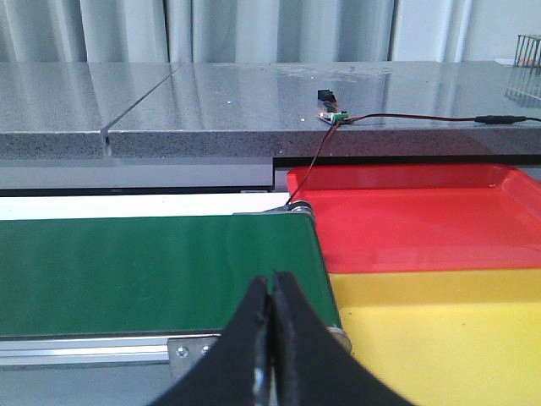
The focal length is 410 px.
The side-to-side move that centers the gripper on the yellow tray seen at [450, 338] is 14.4cm to the right.
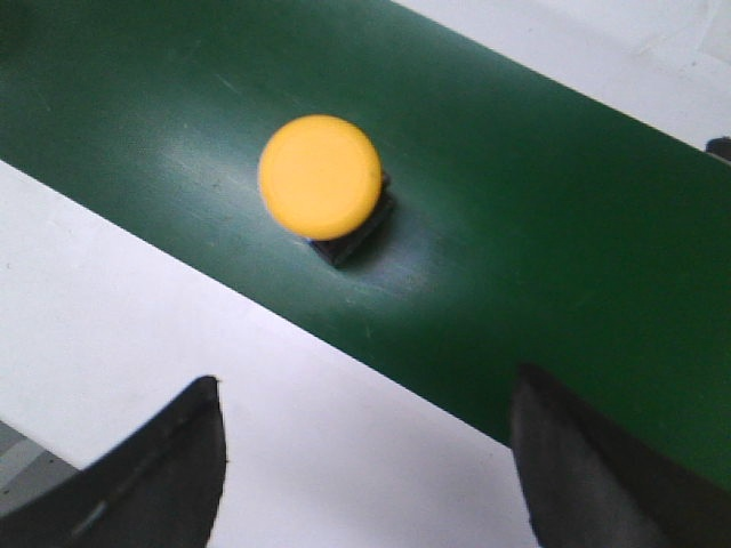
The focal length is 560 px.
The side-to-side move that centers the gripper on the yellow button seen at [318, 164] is 1.5cm to the left.
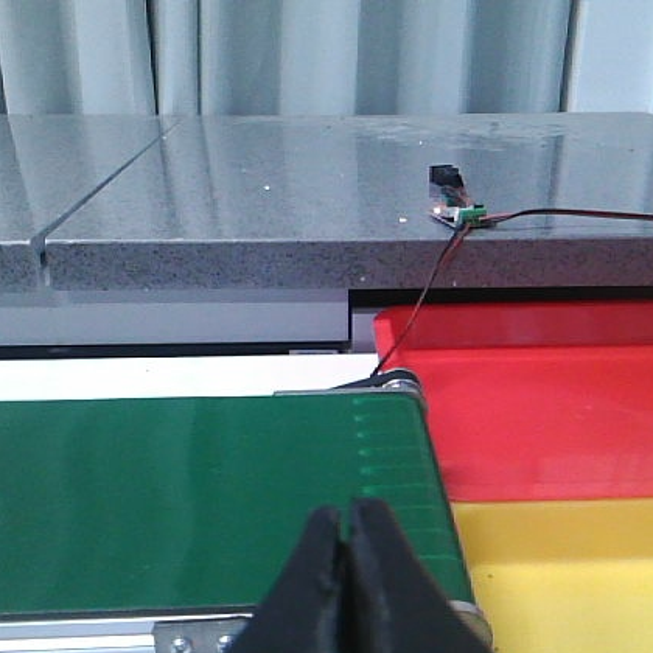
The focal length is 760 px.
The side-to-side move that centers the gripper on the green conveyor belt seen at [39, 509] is 12.2cm to the left.
